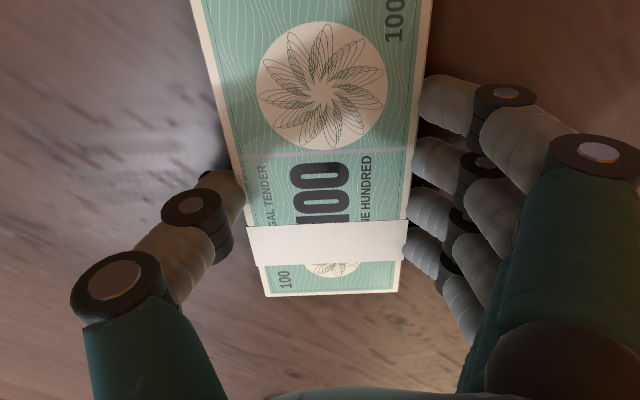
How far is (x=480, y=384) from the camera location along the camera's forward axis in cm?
6.5

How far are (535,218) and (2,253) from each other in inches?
9.21

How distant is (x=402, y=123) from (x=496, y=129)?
0.04 metres

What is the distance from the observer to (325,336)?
0.23 meters

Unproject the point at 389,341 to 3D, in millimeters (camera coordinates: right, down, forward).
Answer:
(45, 92, 231)

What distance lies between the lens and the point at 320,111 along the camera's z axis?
119 mm

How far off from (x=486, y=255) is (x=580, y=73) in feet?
0.24

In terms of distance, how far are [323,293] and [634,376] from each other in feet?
0.48

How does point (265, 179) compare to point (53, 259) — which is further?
point (53, 259)

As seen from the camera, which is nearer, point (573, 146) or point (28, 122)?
point (573, 146)

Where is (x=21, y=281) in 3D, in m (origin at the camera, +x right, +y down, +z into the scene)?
(-0.164, 0.045, 0.195)

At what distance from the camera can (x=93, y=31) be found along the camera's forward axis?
116 millimetres

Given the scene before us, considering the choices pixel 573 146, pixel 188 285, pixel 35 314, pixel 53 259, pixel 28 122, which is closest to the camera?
pixel 573 146

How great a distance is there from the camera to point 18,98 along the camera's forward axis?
0.13m

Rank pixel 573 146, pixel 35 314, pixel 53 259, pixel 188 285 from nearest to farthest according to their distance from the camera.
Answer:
1. pixel 573 146
2. pixel 188 285
3. pixel 53 259
4. pixel 35 314

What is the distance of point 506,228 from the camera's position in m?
0.10

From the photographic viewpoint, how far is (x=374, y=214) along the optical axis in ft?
0.48

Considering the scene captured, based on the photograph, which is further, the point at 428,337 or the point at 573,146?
the point at 428,337

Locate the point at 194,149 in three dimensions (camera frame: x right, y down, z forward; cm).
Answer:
(-5.0, -2.0, 14.3)

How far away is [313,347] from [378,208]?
13.5 centimetres

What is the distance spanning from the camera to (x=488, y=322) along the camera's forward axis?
0.249 ft

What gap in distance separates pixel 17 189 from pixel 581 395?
0.20 m

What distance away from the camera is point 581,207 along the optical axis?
5.9 cm
